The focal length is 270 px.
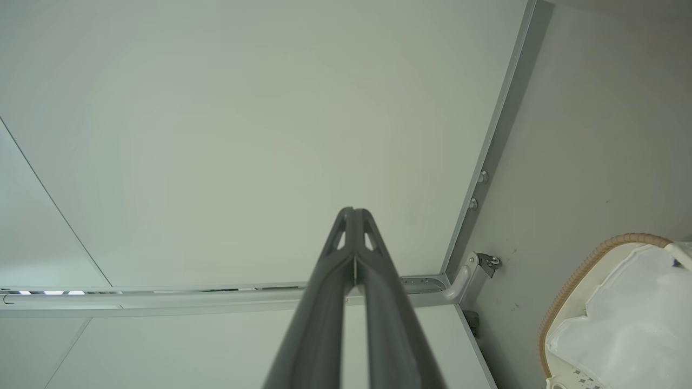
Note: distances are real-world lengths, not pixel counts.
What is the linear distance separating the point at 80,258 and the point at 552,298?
50.02 inches

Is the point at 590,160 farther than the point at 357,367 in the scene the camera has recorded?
No

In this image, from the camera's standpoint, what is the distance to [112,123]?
58.1 centimetres

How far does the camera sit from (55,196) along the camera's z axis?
65.4 centimetres

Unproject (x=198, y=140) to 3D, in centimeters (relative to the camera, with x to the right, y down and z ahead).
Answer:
(-35.1, -12.6, 62.5)

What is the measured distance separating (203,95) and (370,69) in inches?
14.58

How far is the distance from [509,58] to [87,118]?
3.127ft

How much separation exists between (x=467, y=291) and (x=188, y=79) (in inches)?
40.31

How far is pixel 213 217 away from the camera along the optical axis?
2.441 ft

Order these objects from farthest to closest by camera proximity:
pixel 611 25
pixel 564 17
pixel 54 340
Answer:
pixel 54 340, pixel 564 17, pixel 611 25

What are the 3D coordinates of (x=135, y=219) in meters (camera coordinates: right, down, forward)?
(-0.580, 0.070, 0.719)

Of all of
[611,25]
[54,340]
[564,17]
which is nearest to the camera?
[611,25]

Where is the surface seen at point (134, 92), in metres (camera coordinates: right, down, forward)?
(-0.452, -0.218, 0.553)

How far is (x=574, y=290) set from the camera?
1.213 feet

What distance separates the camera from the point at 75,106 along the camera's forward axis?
552 mm

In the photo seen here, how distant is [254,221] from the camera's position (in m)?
0.77

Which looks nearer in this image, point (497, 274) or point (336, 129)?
point (336, 129)

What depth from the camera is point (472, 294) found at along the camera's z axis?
889mm

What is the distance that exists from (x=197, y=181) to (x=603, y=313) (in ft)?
2.77

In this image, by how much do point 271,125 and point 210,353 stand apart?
62.4 centimetres

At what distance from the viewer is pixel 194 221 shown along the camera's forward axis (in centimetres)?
74.4

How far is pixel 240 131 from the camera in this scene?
62.7 cm

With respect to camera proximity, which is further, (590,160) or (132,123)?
(132,123)
